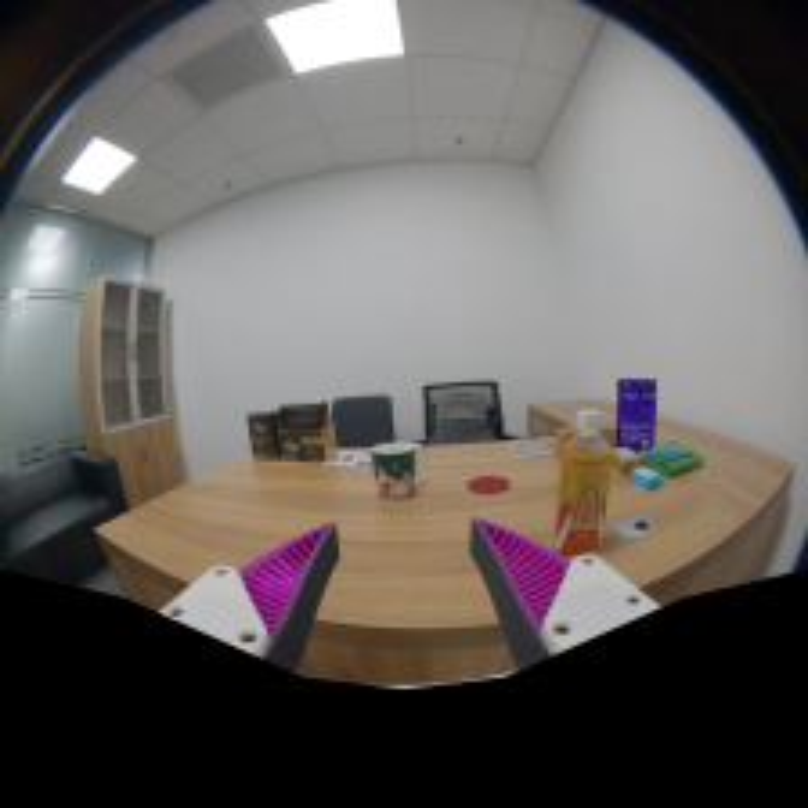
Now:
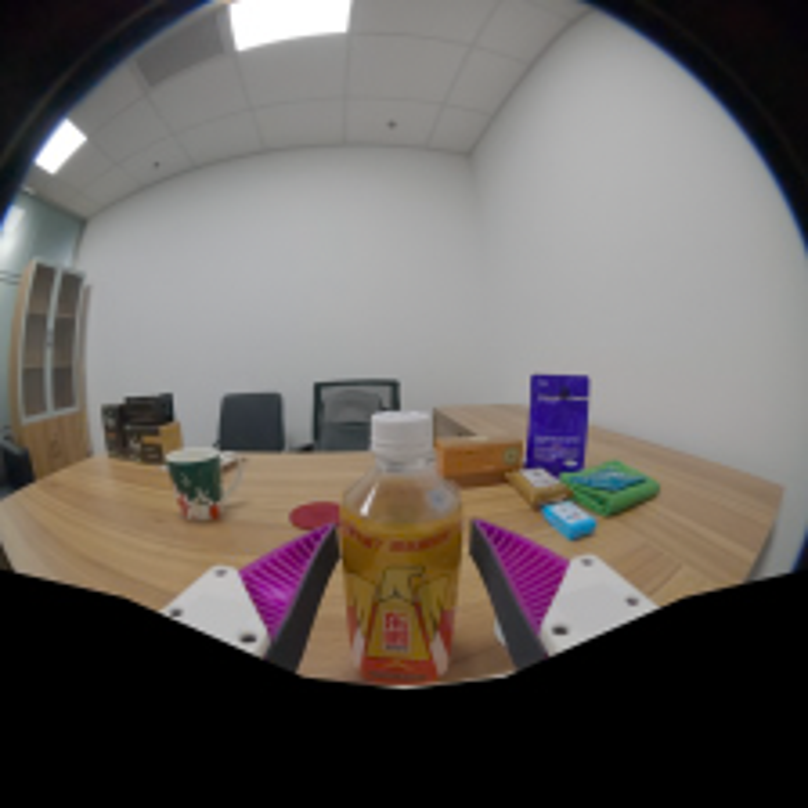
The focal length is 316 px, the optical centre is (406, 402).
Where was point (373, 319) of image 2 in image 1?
[468, 325]
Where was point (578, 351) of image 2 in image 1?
[648, 351]
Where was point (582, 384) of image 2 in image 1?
[652, 384]
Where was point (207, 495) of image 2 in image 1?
[410, 477]
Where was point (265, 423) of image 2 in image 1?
[377, 423]
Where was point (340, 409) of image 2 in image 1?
[451, 408]
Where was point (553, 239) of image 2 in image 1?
[621, 251]
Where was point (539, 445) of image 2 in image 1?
[624, 431]
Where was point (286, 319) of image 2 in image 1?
[389, 328]
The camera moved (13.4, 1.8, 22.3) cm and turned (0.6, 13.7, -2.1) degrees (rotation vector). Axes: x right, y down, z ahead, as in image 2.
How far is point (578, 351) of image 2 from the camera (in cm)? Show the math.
In image 1: (648, 351)
Lens distortion: too large to triangulate
Depth ≈ 105.3 cm
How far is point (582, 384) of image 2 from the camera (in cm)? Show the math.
In image 1: (652, 384)
Lens distortion: too large to triangulate
Depth ≈ 51.9 cm
